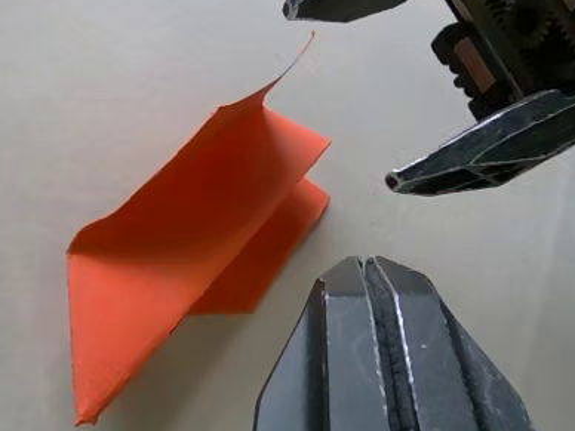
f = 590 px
* **farther from lens, the spot at pixel [301, 259] or the spot at pixel [375, 339]:** spot at pixel [301, 259]
* **camera-to-spot at pixel [464, 70] distance (centimetres):** 19.4
* **the spot at pixel [211, 353] distance from viewpoint (centimetres):** 19.2
* **depth at the spot at pixel [43, 239] (centimetres):** 19.4
* **camera-to-spot at pixel [249, 227] distance (centimetres):** 20.6
* **range to the spot at pixel [40, 239] (centimetres):** 19.4
* **the spot at pixel [43, 239] ↔ the spot at pixel [375, 339] distance (centimetres):** 15.4
